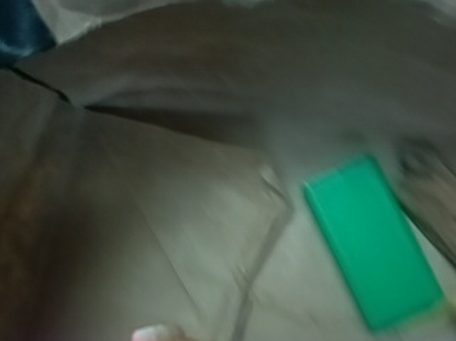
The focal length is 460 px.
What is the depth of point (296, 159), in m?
0.178
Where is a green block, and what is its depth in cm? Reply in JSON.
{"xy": [375, 247], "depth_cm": 16.9}
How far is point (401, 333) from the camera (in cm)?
16.9
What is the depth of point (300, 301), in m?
0.175
